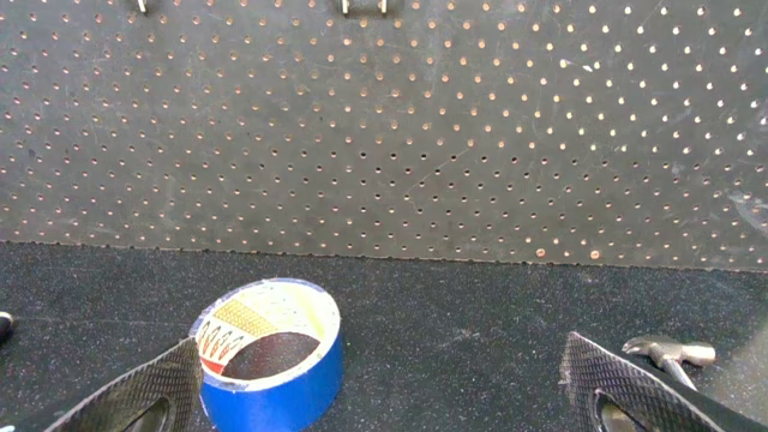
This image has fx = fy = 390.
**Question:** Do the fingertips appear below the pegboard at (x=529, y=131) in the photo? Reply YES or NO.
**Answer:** YES.

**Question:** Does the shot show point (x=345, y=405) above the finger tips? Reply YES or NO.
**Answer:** NO.

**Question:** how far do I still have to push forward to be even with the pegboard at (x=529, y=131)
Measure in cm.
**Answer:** 24.1 centimeters forward.

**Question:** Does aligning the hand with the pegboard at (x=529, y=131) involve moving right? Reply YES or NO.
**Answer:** YES

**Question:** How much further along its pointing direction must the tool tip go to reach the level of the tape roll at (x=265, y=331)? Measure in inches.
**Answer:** Around 5.6 inches to go.

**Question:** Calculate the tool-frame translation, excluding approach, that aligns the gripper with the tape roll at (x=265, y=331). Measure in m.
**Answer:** Go 0.090 meters left and 0.138 meters down.

